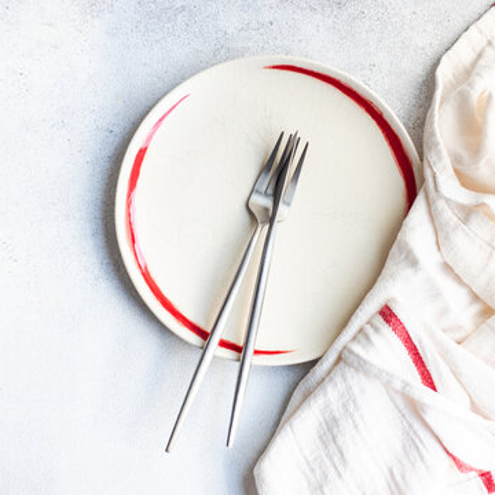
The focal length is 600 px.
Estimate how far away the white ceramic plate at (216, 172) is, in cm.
48.6
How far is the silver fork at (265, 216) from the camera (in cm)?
47.4
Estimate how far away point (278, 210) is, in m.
0.47
